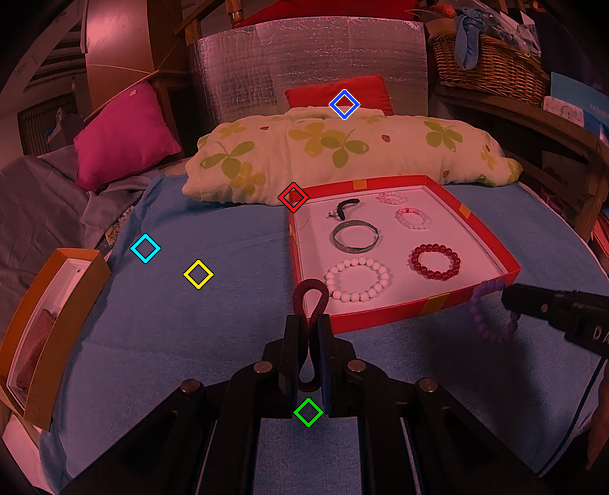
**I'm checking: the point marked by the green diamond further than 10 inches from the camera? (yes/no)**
No.

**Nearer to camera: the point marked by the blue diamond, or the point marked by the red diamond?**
The point marked by the red diamond.

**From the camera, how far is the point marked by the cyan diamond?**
15.5 inches.

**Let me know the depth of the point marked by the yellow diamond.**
12.0 inches.

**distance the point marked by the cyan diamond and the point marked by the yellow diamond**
7.7 inches.

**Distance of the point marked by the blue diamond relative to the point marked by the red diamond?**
25.3 inches.

